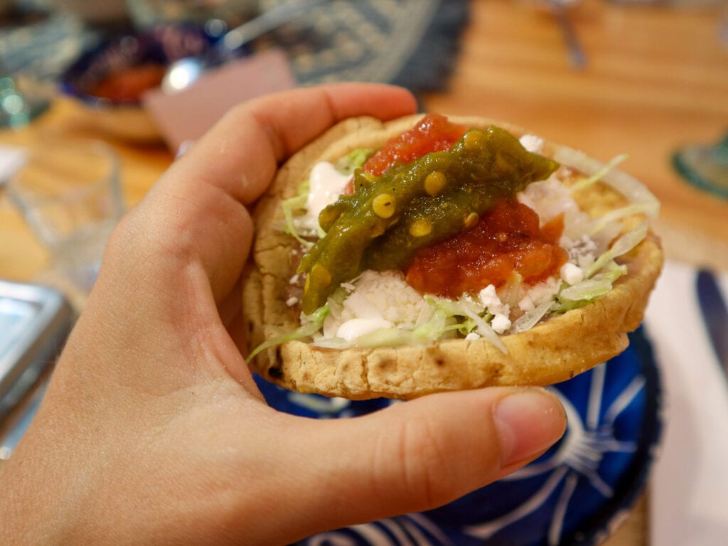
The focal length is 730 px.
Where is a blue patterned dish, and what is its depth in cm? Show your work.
Pixel: (126, 60)
Edges: (86, 110), (196, 27)
Size in pixels = sqrt((196 - 86)**2 + (110 - 27)**2) = 138 px
Actual size ~ 8.7 cm
Distance = focal length * actual size / size in pixels = 730 * 8.7 / 138 = 46.0 cm
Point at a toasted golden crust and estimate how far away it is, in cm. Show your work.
Pixel: (441, 357)
Edges: (246, 284), (633, 328)
Size in pixels = sqrt((633 - 246)**2 + (328 - 284)**2) = 389 px
Actual size ~ 11.3 cm
Distance = focal length * actual size / size in pixels = 730 * 11.3 / 389 = 21.2 cm
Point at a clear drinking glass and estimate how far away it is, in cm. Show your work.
Pixel: (70, 204)
Edges: (62, 144), (83, 291)
Size in pixels = sqrt((83 - 62)**2 + (291 - 144)**2) = 148 px
Actual size ~ 7.9 cm
Distance = focal length * actual size / size in pixels = 730 * 7.9 / 148 = 39.0 cm
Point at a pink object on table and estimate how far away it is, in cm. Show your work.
Pixel: (216, 94)
Edges: (156, 124), (287, 61)
Size in pixels = sqrt((287 - 156)**2 + (124 - 61)**2) = 145 px
Actual size ~ 7.6 cm
Distance = focal length * actual size / size in pixels = 730 * 7.6 / 145 = 38.3 cm
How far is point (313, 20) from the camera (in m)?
0.558
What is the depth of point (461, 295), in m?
0.217
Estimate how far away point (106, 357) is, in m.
0.206
